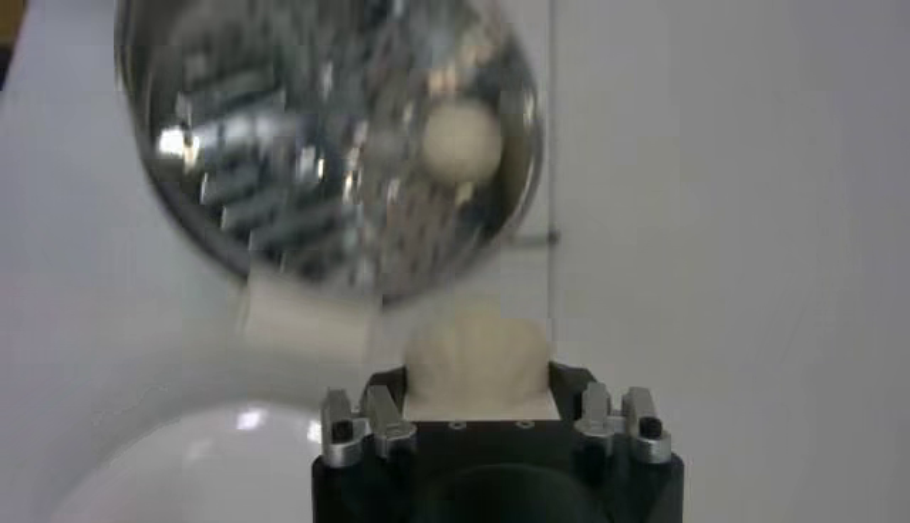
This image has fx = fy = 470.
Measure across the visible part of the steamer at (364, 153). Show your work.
Physical size ≈ 28.6 cm
Edge pixels: (141, 153), (543, 153)
Size in the image = 543 - 141 = 402 px
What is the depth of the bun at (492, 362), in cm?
23.0
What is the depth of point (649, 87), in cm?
66.7
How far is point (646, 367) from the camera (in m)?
0.60
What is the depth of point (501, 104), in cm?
41.7
